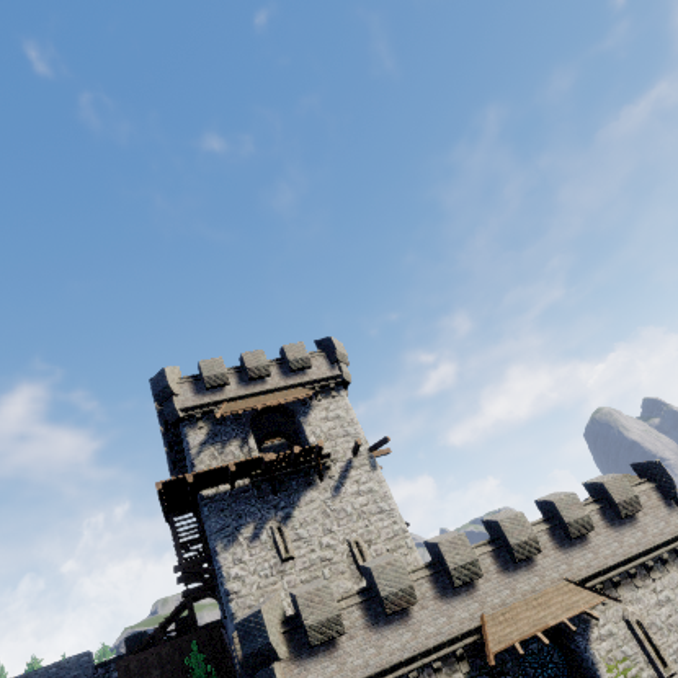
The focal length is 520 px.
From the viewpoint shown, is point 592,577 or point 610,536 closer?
point 592,577

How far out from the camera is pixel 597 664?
18587mm

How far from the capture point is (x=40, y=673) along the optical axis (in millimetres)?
26132

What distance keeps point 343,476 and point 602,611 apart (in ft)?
45.5

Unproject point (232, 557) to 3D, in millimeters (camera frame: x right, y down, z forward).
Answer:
(-5133, 10858, 24555)

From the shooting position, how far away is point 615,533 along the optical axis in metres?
22.2

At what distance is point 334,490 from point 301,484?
180 centimetres

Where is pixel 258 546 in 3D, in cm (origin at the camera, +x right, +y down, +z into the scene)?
(-395, 1053, 2509)

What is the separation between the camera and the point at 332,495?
2747 centimetres

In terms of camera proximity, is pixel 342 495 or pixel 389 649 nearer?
pixel 389 649

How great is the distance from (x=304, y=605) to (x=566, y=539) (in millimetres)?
11773

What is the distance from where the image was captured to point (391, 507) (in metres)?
27.5

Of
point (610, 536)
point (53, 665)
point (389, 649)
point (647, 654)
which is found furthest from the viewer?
point (53, 665)

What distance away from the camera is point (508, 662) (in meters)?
18.4

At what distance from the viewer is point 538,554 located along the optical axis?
68.8 feet

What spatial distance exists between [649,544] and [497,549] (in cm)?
740

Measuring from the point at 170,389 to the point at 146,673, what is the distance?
15531 millimetres

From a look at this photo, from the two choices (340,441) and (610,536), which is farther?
(340,441)

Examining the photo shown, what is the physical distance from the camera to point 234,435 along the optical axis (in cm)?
2897

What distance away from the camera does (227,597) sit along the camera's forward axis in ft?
76.9

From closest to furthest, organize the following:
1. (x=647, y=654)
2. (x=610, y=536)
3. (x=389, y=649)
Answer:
(x=389, y=649) < (x=647, y=654) < (x=610, y=536)

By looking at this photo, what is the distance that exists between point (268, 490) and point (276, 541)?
2.82 meters

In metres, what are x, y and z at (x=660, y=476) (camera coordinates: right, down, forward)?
(15.67, 6.90, 24.23)
